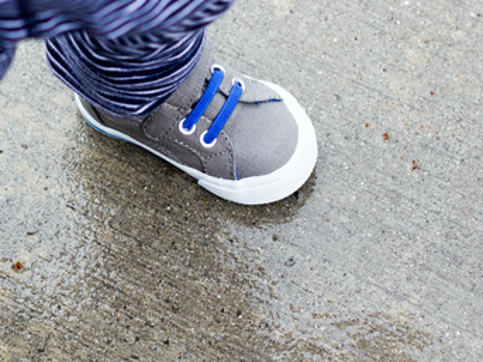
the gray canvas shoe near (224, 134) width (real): 62 mm.
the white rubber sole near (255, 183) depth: 506 mm.
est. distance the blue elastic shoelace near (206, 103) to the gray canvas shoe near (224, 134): 19 mm.
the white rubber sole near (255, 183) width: 63 mm.
